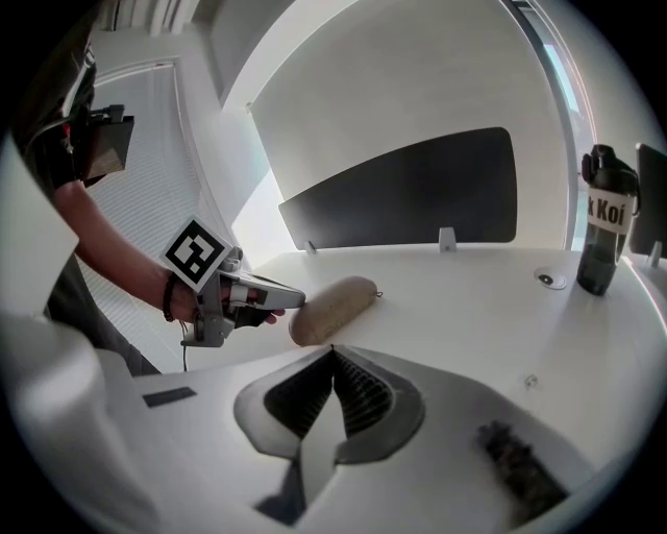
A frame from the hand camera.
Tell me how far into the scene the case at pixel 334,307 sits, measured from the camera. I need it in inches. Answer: Close to 9.4in.
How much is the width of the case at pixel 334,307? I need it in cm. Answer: roughly 6.7cm
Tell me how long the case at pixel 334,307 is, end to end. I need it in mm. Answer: It's about 159mm long.
